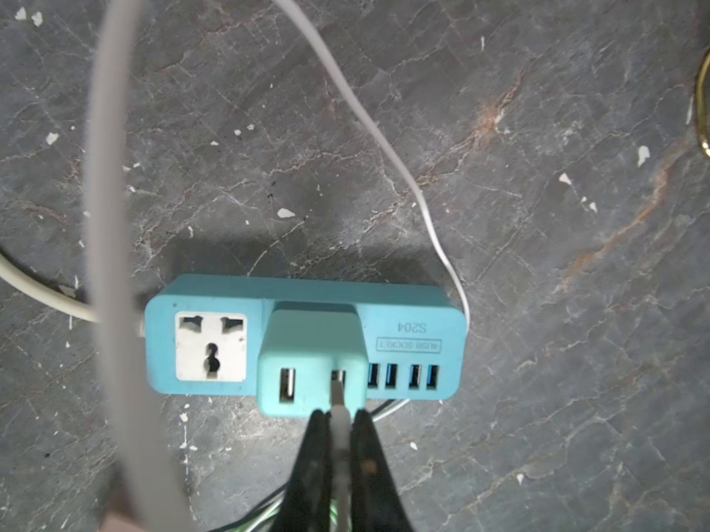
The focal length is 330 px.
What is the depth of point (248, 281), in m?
0.180
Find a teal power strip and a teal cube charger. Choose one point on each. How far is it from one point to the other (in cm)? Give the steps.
Teal power strip: pixel (210, 313), depth ~ 16.0 cm
Teal cube charger: pixel (312, 352), depth ~ 12.0 cm
Offset in the image plane ~ 5.3 cm
Depth offset = 16.0 - 12.0 = 4.0 cm
Straight-line distance = sqrt(offset in the image plane**2 + depth offset**2) = sqrt(5.3**2 + 4.0**2) = 6.6 cm
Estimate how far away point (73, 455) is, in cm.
20.0
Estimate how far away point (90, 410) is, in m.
0.196
